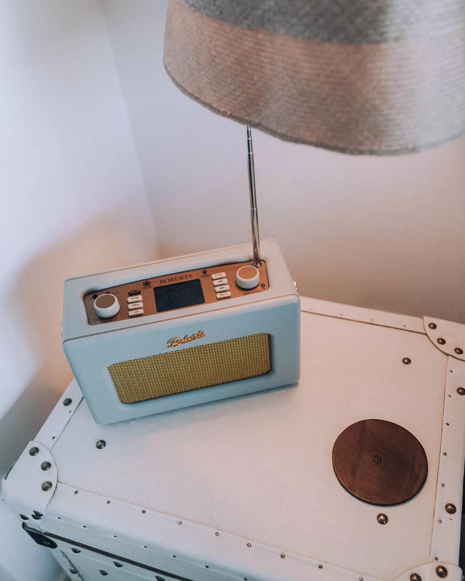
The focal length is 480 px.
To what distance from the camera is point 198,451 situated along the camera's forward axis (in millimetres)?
726

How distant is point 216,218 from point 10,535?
2.38 feet

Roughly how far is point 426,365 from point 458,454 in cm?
16

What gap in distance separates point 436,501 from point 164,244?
2.61ft

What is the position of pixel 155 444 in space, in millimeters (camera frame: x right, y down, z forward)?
(-117, 235, 741)

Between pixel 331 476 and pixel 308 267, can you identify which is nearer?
pixel 331 476

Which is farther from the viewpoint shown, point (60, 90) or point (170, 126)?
point (170, 126)

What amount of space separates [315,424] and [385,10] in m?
0.57

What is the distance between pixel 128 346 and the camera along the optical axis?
666mm

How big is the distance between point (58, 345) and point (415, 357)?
64 cm

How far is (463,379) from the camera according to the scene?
0.77m

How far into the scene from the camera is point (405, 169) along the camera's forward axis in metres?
0.85

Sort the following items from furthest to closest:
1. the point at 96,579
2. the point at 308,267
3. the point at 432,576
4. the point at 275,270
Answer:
1. the point at 308,267
2. the point at 96,579
3. the point at 275,270
4. the point at 432,576

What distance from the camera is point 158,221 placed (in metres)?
1.13

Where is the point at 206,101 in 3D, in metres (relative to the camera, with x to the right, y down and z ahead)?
(-0.02, -0.17, 0.45)

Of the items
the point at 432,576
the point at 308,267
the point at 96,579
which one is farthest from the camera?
the point at 308,267

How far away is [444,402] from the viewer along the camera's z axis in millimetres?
745

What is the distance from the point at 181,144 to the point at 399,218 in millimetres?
454

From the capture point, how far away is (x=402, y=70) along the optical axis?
1.18 ft

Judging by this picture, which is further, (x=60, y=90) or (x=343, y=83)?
(x=60, y=90)

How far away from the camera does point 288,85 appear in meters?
0.39

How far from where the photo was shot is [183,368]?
0.72m

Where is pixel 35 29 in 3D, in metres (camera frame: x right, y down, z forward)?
(-0.29, -0.38, 0.73)
